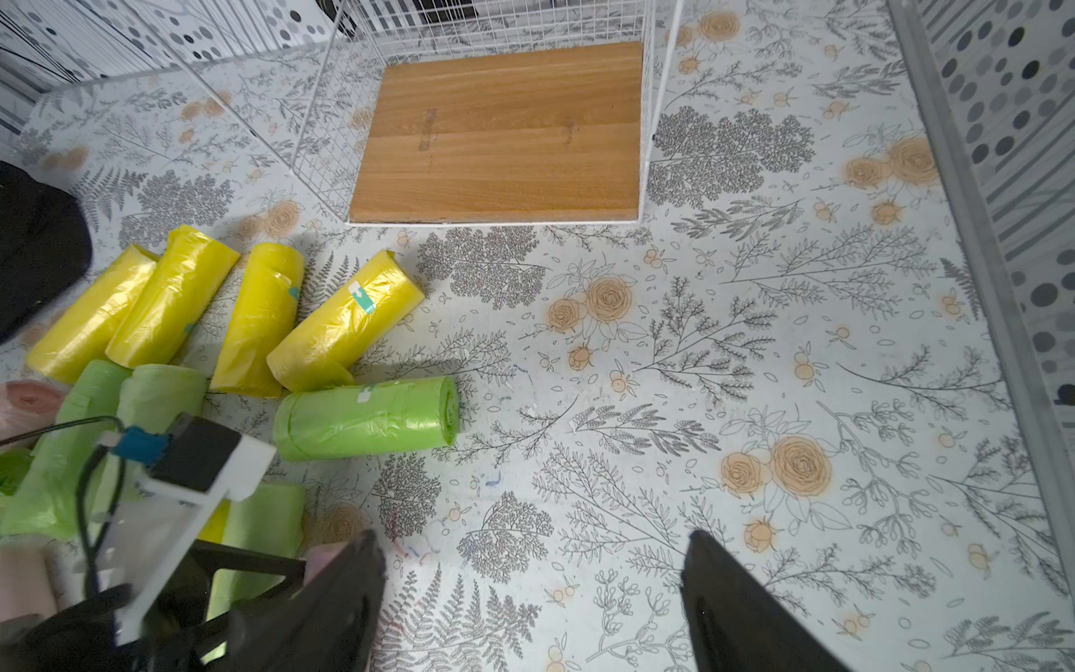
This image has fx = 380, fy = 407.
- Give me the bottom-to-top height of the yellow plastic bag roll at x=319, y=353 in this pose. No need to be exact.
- 5 cm
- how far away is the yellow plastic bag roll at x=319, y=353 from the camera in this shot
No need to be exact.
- 31 cm
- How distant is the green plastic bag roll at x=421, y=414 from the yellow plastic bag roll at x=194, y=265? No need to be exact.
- 29 cm
